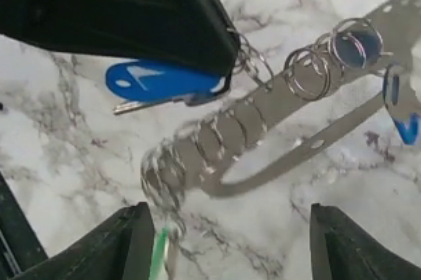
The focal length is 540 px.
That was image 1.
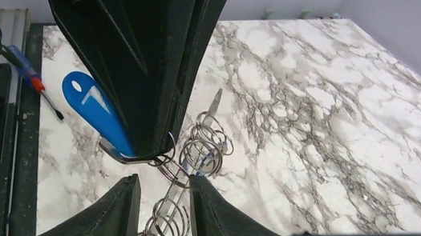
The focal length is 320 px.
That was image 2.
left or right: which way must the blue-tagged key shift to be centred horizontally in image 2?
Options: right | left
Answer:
right
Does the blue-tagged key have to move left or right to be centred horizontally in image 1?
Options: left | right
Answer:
right
